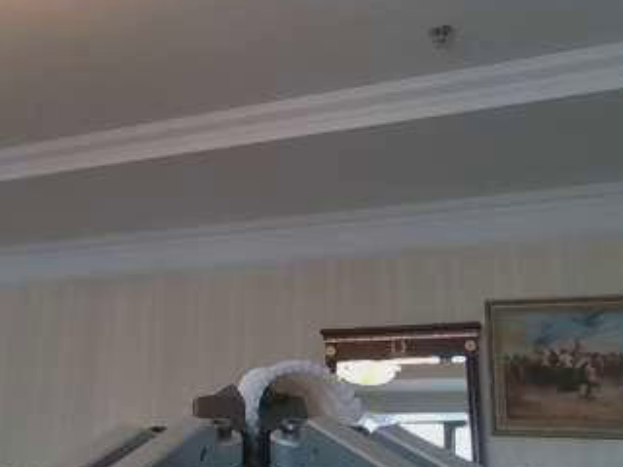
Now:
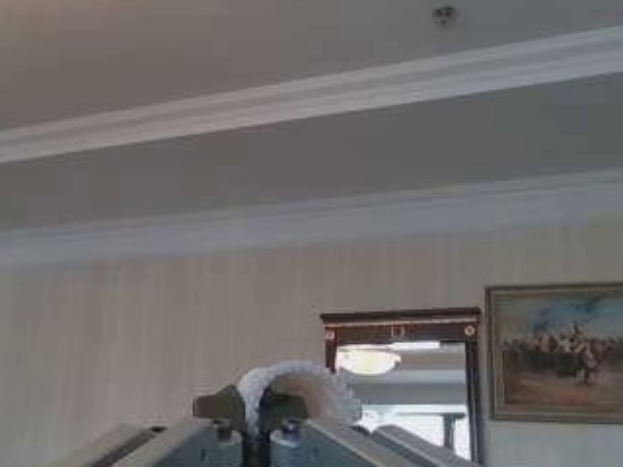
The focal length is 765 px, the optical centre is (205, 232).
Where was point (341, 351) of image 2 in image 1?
[342, 365]
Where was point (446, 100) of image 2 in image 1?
[445, 117]
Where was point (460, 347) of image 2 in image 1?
[461, 361]
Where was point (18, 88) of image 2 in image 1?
[15, 108]
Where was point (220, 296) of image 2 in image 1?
[220, 312]
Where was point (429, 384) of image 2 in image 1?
[430, 399]
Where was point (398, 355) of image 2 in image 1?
[398, 367]
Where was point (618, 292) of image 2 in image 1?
[618, 306]
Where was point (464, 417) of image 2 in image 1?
[465, 426]
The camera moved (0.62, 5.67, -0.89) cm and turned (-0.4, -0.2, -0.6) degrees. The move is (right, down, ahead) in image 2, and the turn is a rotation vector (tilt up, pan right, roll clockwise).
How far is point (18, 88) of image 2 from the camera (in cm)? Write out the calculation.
In image 1: (15, 108)
Lens distortion: small
Without the rotation = (15, 108) rotated by (0.4, 0.2, 0.6) degrees = (19, 101)
Parallax in y = 101 - 88 = 13 px
Pixels from centre = 101 - 232 = -131 px
Depth = (focal length * move down - pixels from centre * move ahead) / parallax = (765 * 5.67 - (-131) * (-0.89)) / 13 = (4337.55 - 116.59) / 13 = 4220.96 / 13 = 324.7 cm
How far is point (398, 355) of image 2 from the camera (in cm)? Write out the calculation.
In image 1: (398, 367)
Lens distortion: small
Without the rotation = (398, 367) rotated by (0.4, 0.2, 0.6) degrees = (399, 364)
Parallax in y = 364 - 355 = 9 px, too small to triangulate
Depth: about 360.5 cm
